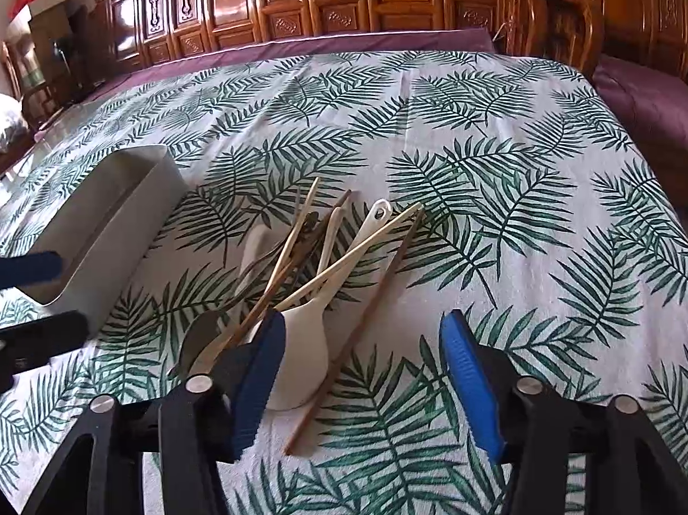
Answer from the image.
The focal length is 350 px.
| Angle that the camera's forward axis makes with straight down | 40 deg |
